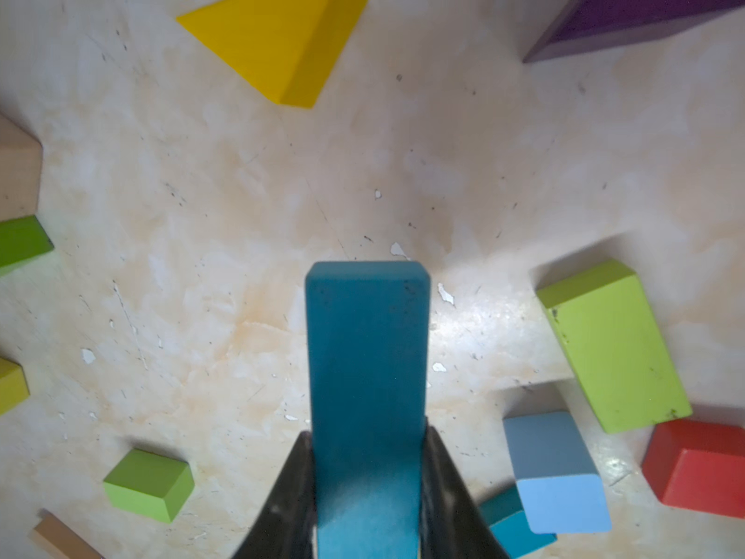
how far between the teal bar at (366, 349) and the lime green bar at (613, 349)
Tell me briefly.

~101 millimeters

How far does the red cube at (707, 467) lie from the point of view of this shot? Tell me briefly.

The camera is 124 millimeters from the red cube at (707, 467).

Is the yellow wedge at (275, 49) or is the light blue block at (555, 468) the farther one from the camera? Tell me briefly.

That's the light blue block.

